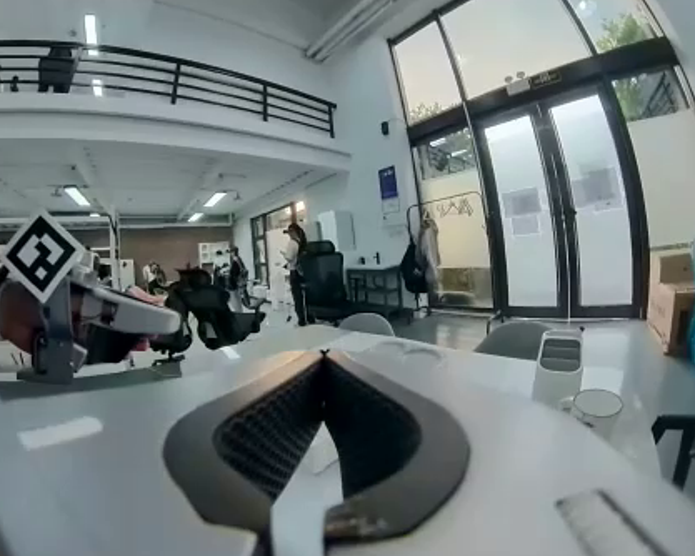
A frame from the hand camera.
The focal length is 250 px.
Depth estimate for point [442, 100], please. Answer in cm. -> 264.6 cm
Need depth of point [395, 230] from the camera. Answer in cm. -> 330.9 cm
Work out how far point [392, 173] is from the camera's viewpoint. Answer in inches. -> 125.0 in
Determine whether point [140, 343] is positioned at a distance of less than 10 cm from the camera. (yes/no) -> no
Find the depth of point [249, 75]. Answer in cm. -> 258.8 cm
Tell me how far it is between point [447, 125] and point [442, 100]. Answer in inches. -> 14.8 in
